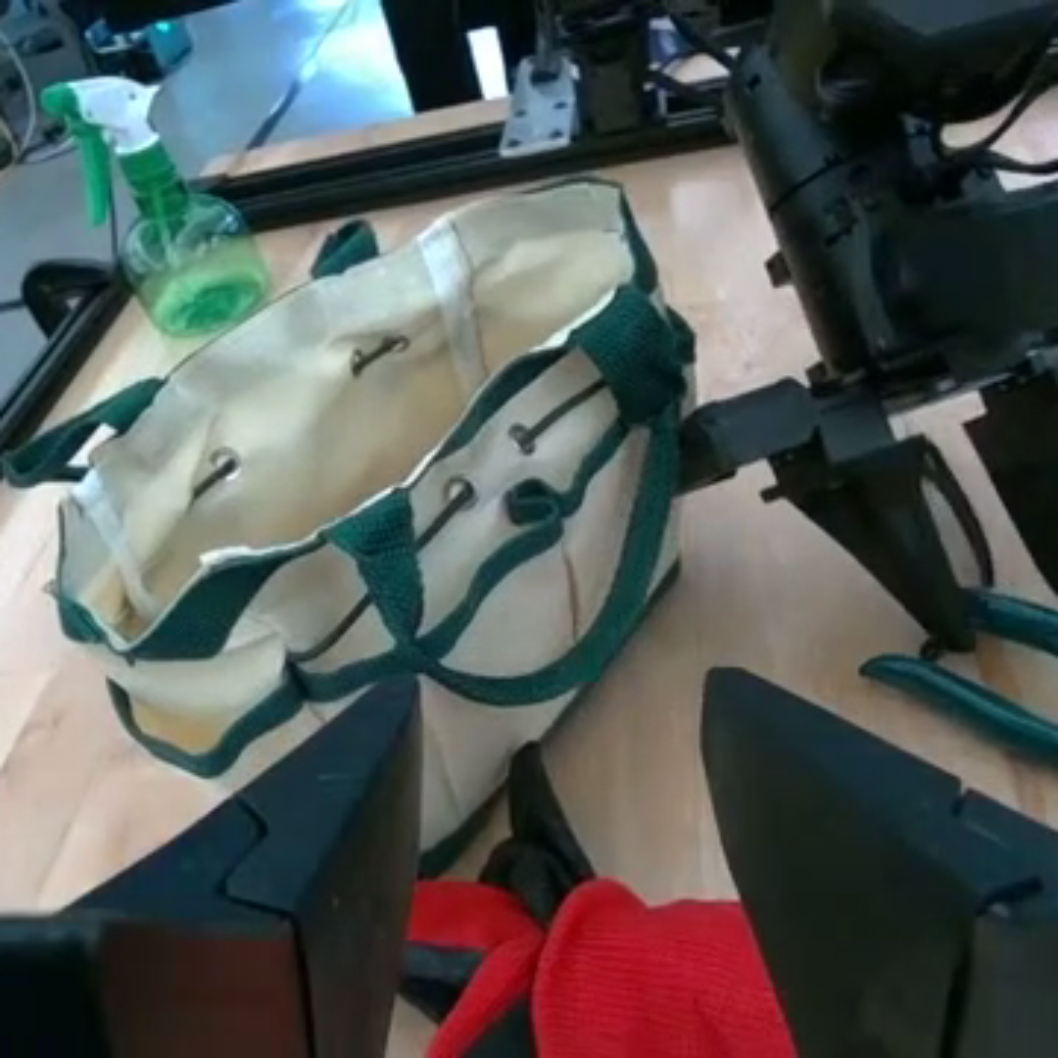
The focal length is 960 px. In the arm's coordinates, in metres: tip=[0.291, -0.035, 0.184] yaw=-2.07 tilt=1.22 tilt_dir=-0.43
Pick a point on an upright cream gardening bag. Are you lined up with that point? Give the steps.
Upright cream gardening bag: at (371, 530)
Spot straight below the gripper: below the picture
Offset right in the picture ≈ -0.044 m
Offset up in the picture ≈ 0.101 m
Picture right, in the arm's axes = (cos(yaw), sin(yaw)) = (cos(-2.07), sin(-2.07)) = (-0.479, -0.878)
Picture up, in the arm's axes = (-sin(yaw), cos(yaw)) = (0.878, -0.479)
Move = offset right · picture right + offset up · picture up = -0.044 · (-0.479, -0.878) + 0.101 · (0.878, -0.479) = (0.110, -0.010) m
Goal = tip + move = (0.291, -0.035) + (0.110, -0.010) = (0.401, -0.045) m
Distance to move = √(0.110² + (-0.010)²) = 0.110 m
Lined up (within 0.02 m)? 0.110 ≥ 0.02, so no
